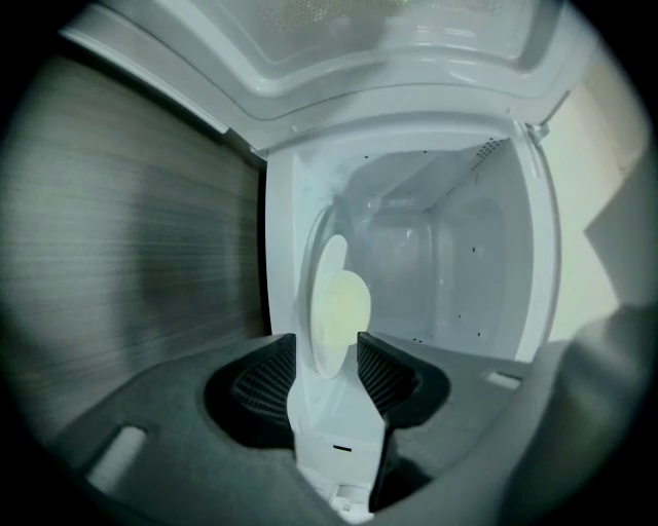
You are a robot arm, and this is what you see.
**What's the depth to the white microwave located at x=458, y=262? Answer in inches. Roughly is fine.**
9 in.

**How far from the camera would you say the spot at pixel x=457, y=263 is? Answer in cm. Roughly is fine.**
Estimated at 22 cm.

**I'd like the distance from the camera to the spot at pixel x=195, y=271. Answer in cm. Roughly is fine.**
About 9 cm from the camera.

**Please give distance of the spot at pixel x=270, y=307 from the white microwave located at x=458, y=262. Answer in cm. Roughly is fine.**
Approximately 29 cm.

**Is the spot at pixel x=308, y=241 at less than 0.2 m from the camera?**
Yep

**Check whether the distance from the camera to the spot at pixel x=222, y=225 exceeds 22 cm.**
Nope

